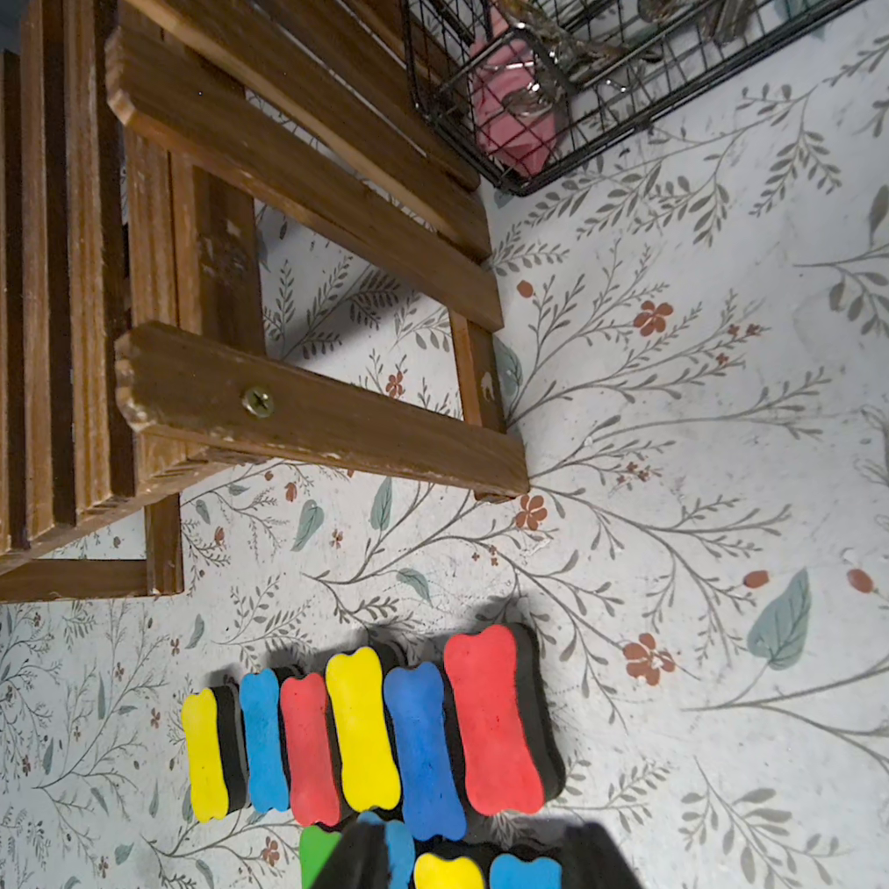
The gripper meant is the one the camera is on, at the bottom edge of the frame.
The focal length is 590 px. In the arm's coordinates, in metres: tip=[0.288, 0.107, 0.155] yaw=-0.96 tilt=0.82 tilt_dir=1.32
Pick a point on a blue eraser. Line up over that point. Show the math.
Blue eraser: pixel (414, 689)
Going straight down, the gripper lands at: (718, 708)
Error right in the image ≈ -0.127 m
Error up in the image ≈ -0.002 m
Image right, in the arm's axes = (cos(yaw), sin(yaw)) = (cos(-0.96), sin(-0.96)) = (0.574, -0.819)
Image up, in the arm's axes = (-sin(yaw), cos(yaw)) = (0.819, 0.574)
Move = error right · image right + error up · image up = -0.127 · (0.574, -0.819) + (-0.002) · (0.819, 0.574) = (-0.075, 0.103) m
Goal = tip + move = (0.288, 0.107) + (-0.075, 0.103) = (0.213, 0.210) m
Distance to move = √((-0.075)² + 0.103²) = 0.127 m
Lined up already (within 0.02 m)? 0.127 ≥ 0.02, so no
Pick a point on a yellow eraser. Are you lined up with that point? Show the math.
Yellow eraser: pixel (356, 670)
Going straight down, the gripper lands at: (718, 708)
Error right in the image ≈ -0.167 m
Error up in the image ≈ 0.002 m
Image right, in the arm's axes = (cos(yaw), sin(yaw)) = (cos(-0.96), sin(-0.96)) = (0.574, -0.819)
Image up, in the arm's axes = (-sin(yaw), cos(yaw)) = (0.819, 0.574)
Move = error right · image right + error up · image up = -0.167 · (0.574, -0.819) + 0.002 · (0.819, 0.574) = (-0.094, 0.138) m
Goal = tip + move = (0.288, 0.107) + (-0.094, 0.138) = (0.194, 0.245) m
Distance to move = √((-0.094)² + 0.138²) = 0.167 m
Lined up (within 0.02 m)? 0.167 ≥ 0.02, so no
